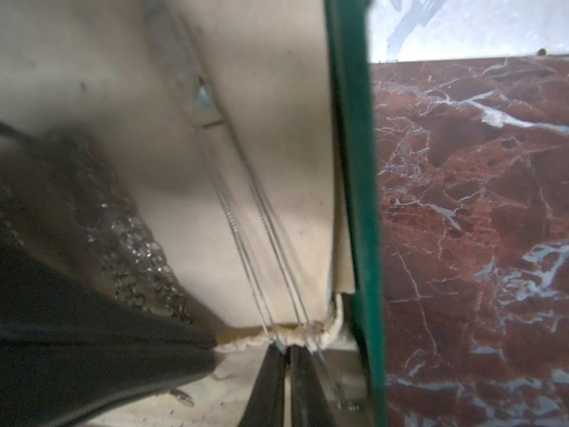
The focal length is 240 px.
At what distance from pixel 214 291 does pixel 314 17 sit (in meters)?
0.082

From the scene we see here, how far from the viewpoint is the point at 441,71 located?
287 millimetres

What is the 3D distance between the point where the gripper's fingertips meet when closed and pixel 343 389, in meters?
0.026

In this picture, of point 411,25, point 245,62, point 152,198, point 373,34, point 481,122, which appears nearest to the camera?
point 245,62

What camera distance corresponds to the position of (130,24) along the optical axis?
0.164 feet

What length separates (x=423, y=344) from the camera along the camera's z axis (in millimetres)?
151

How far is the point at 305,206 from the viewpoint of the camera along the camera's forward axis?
66mm

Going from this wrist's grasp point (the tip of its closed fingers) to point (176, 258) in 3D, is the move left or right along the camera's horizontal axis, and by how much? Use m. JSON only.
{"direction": "left", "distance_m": 0.039}

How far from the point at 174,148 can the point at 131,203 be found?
2.5 cm

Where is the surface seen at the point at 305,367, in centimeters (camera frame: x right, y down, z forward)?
(0.7, 4.6, 7.7)

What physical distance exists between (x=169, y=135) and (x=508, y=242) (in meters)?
0.221

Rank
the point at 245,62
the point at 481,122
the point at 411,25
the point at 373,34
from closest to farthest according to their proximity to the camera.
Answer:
the point at 245,62 → the point at 481,122 → the point at 411,25 → the point at 373,34

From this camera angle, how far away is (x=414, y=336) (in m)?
0.154

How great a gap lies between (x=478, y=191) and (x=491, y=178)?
0.017 metres

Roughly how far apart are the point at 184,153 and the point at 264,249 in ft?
0.113

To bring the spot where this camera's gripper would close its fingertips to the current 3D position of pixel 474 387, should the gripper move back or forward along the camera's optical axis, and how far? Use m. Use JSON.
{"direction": "forward", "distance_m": 0.039}

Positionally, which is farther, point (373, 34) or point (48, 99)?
point (373, 34)

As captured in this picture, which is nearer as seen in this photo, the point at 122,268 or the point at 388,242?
the point at 122,268

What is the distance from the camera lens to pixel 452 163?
0.215 m

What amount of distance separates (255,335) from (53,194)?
0.264ft

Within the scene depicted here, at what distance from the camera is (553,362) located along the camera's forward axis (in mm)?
131

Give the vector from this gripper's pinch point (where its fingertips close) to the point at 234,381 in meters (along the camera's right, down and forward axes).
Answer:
(-0.023, 0.018, 0.011)

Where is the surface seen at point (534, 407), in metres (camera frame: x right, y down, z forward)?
(0.131, 0.095, 0.124)

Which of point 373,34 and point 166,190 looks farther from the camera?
point 373,34

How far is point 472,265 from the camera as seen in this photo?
168 mm

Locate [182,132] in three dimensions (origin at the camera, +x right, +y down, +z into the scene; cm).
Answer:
(-2.5, -1.9, 6.0)

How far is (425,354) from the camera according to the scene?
0.485ft
